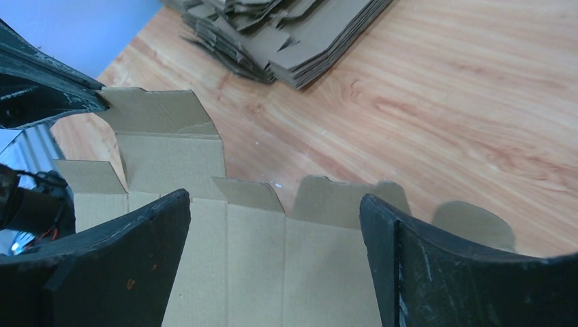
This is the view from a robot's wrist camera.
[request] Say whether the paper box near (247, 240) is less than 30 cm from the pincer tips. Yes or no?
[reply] yes
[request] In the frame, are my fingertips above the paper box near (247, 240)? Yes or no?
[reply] yes
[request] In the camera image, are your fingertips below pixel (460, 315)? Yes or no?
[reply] no
